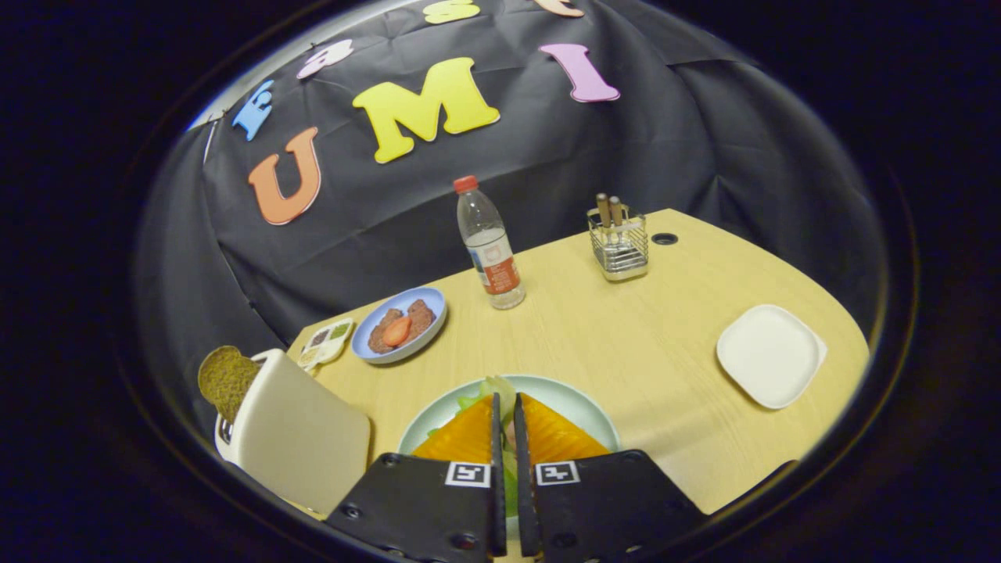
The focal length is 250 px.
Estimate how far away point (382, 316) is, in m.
0.491
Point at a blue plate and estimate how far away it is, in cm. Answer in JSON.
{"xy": [428, 294], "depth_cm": 50.1}
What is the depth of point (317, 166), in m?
0.500
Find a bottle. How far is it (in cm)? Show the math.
Position in the image: (481, 225)
Endpoints: (466, 249), (506, 236)
Apparent size = sqrt((506 - 466)^2 + (249 - 236)^2) = 42 px
Physical size: about 6.1 cm
Depth = focal length * physical size / apparent size = 250 * 6.1 / 42 = 36.3 cm
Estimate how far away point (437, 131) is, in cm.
53.3
